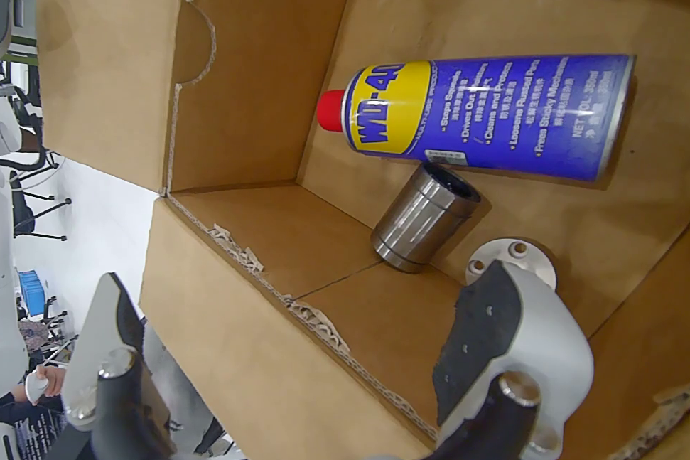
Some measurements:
A gripper closing on the short metal cylinder at pixel 422,220 needs an opening of about 5 cm.
Measured along its longest side, the short metal cylinder at pixel 422,220 is about 8 cm.
